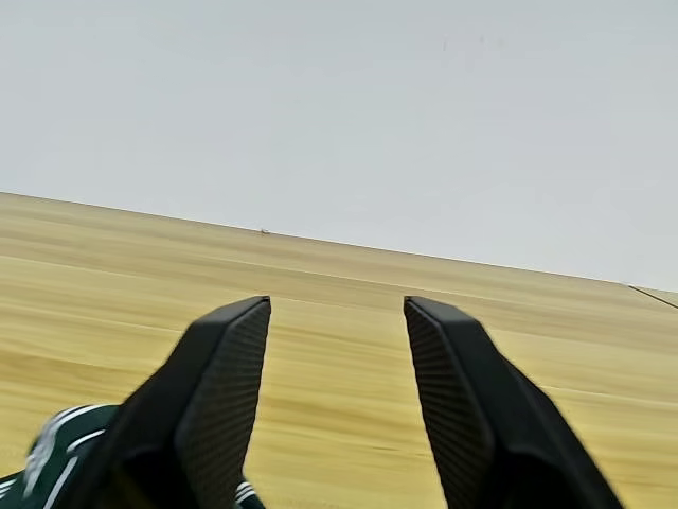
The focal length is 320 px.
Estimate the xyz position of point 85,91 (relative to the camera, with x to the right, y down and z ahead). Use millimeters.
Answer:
(-444, -320, 557)

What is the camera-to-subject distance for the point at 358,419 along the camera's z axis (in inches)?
9.69

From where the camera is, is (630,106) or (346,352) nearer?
(346,352)

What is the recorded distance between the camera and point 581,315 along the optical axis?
0.493 meters

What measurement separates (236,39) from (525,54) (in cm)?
43.0

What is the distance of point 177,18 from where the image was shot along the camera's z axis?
1.605 feet

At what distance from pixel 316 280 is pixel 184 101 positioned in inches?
14.65

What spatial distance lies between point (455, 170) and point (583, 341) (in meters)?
0.305

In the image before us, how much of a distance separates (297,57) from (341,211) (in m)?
0.242

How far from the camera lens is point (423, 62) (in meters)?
0.478

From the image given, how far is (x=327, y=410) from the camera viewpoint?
251 millimetres

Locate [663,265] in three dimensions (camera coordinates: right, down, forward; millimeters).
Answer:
(568, -16, 556)

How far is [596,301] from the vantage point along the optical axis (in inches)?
21.41

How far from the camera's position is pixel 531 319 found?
45.6cm

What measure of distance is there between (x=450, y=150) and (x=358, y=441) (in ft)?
1.500

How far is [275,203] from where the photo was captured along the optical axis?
0.593 m

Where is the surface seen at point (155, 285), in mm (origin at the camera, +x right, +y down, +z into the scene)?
(-230, 14, 404)

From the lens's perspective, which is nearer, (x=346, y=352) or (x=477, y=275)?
(x=346, y=352)

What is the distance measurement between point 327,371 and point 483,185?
0.415 m

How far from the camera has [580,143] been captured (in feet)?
1.633

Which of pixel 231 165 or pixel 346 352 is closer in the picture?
pixel 346 352
